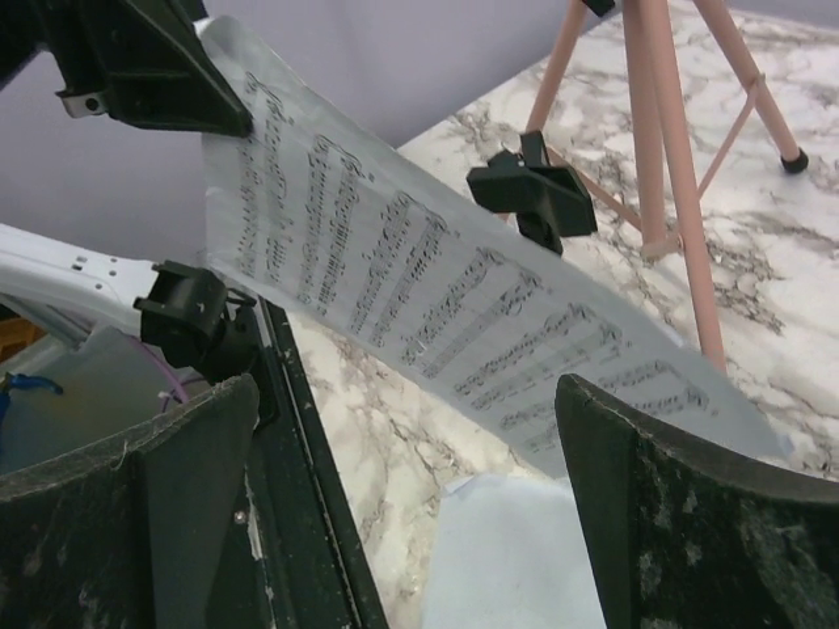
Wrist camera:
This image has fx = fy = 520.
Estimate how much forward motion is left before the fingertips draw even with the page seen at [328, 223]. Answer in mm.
111 mm.
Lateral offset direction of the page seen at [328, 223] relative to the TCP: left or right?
Left.
